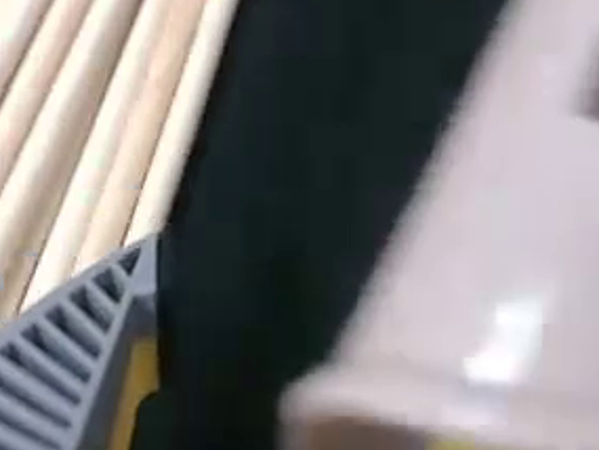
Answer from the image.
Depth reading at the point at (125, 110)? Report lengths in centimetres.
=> 16.7 cm
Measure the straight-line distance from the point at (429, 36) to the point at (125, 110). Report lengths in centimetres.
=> 5.9 cm
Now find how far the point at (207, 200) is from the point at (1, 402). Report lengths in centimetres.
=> 7.0 cm
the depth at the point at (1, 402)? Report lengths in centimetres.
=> 9.8 cm
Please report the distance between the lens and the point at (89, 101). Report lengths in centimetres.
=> 16.7 cm
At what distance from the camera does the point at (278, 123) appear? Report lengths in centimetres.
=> 17.0 cm
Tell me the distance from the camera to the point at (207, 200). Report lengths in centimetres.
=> 16.3 cm
